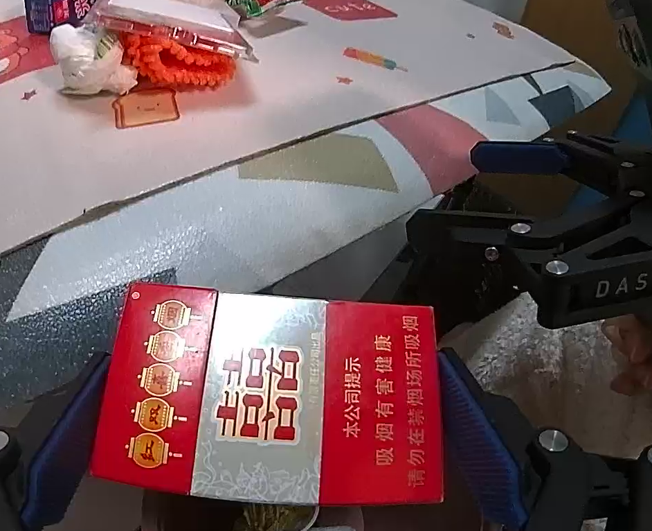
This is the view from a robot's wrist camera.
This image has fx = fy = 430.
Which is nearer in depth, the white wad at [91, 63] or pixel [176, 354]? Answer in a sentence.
I'd say pixel [176, 354].
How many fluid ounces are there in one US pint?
There are 16 US fluid ounces in one US pint.
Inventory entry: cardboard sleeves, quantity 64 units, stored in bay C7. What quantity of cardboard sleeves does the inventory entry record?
The inventory entry records 64 units of cardboard sleeves.
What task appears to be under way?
A gripper appears to be holding or picking up a red and silver box near the edge of a table.
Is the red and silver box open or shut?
The red and silver box appears to be shut.
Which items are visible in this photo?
The photo shows a red and silver box with Chinese characters, black and blue gripper jaws, a patterned table covering, an orange textured item, a crumpled white item, and part of a person's hand.
